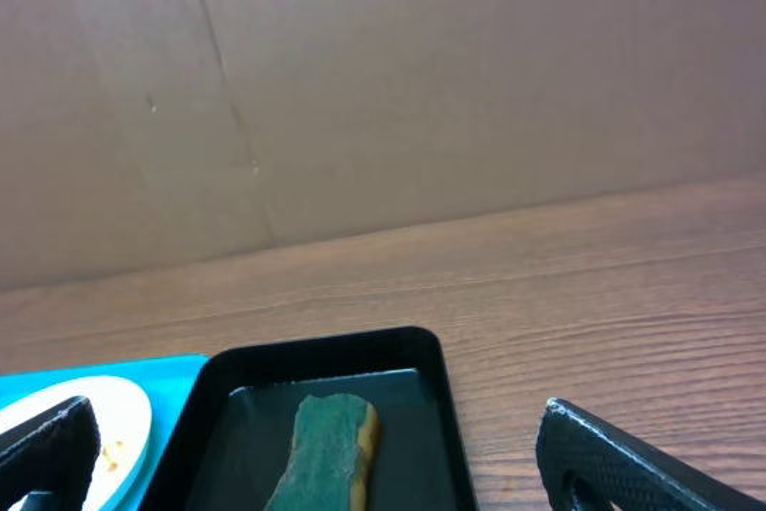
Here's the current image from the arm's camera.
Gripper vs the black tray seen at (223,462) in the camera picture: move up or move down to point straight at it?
down
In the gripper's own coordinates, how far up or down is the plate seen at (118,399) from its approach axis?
down: 20.3 centimetres
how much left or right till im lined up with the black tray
left: 6.5 centimetres
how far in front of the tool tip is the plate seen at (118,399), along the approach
around 22.9 centimetres
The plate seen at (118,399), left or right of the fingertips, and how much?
left: 16.8 centimetres
